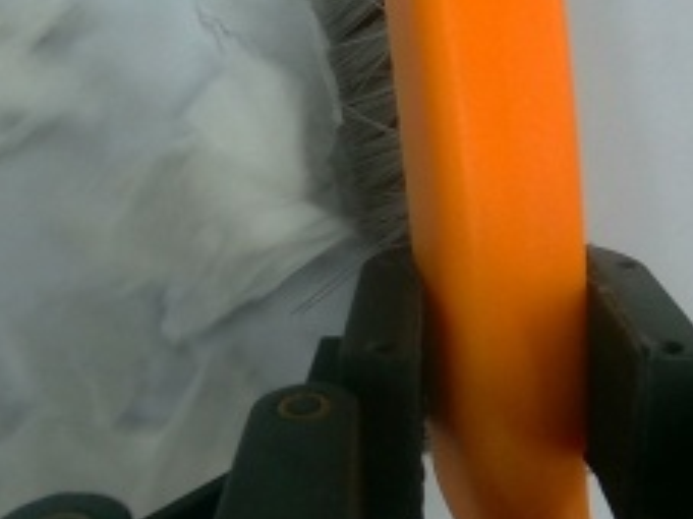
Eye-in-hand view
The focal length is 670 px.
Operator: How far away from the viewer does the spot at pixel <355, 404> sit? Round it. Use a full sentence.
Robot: The range from the camera to the spot at pixel <355, 404> is 7 cm.
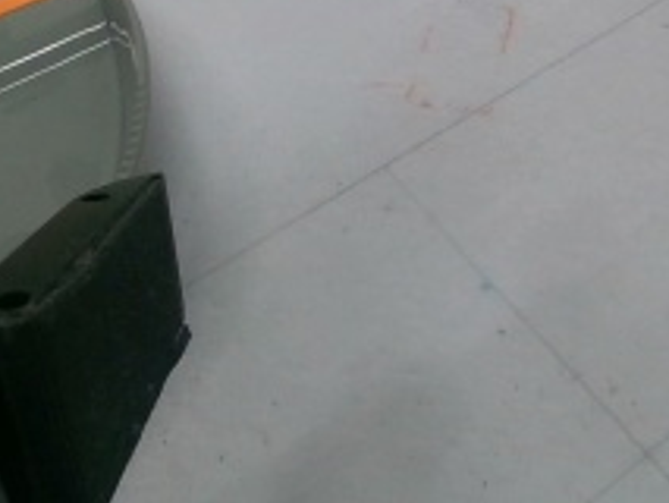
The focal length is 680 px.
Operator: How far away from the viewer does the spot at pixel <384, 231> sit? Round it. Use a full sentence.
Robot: The range from the camera to the spot at pixel <384, 231> is 17 cm.
